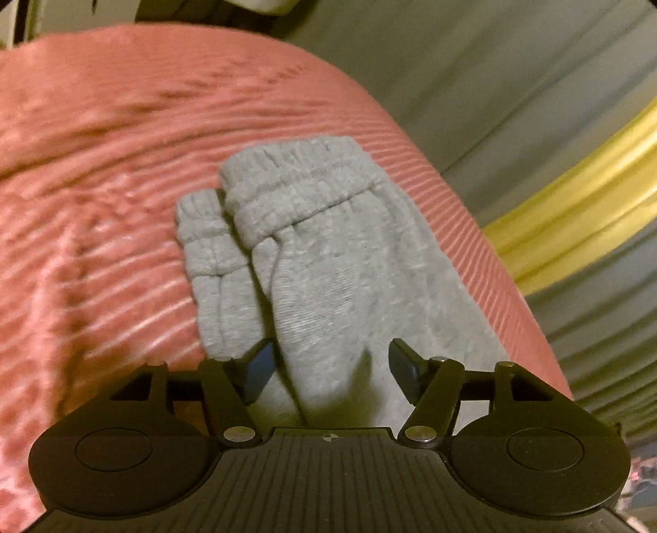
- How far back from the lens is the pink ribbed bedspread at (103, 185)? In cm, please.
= 15.3
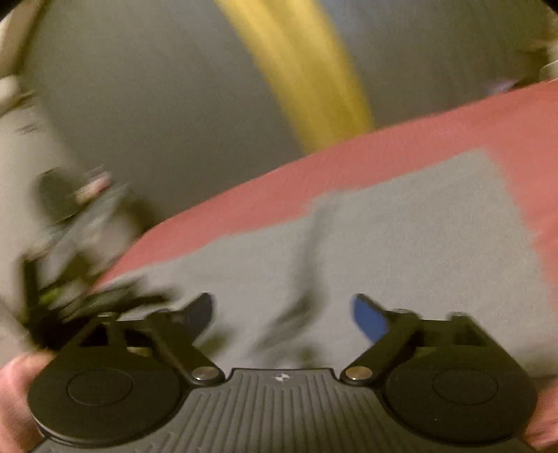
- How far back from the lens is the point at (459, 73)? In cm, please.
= 79.5
